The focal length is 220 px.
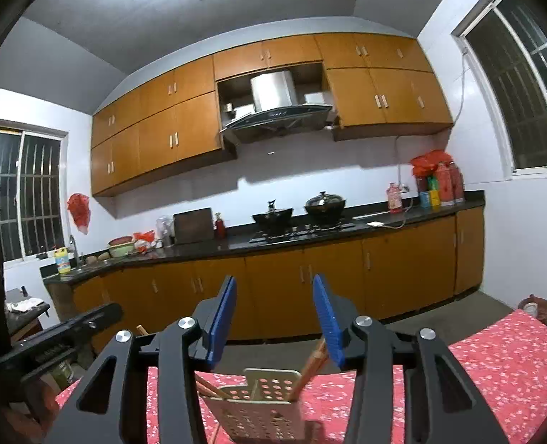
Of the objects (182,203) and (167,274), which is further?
(182,203)

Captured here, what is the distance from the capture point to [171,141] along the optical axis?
1629 mm

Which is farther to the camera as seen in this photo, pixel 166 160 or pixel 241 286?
pixel 166 160

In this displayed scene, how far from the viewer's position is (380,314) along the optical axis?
1349 millimetres

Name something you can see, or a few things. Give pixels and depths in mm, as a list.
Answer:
- pale perforated utensil holder [261,410]: 201 mm

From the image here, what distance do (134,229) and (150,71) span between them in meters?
1.750

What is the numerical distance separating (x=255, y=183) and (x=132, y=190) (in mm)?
1464

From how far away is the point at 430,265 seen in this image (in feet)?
4.158

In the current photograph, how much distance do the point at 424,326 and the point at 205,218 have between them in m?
2.051

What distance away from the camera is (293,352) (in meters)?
1.324

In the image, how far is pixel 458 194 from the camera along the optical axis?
4.550 ft

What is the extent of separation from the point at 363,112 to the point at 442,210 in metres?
0.947

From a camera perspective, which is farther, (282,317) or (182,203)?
(182,203)

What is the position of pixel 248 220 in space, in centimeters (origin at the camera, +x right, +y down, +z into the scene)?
(-22.3, -1.3, 198.0)

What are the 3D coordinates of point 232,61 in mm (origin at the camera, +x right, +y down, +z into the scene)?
(-356, -1388, 1512)

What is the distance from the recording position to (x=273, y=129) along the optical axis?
5.531 feet

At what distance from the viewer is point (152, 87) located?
161.0 cm

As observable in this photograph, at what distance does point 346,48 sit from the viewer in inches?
54.58
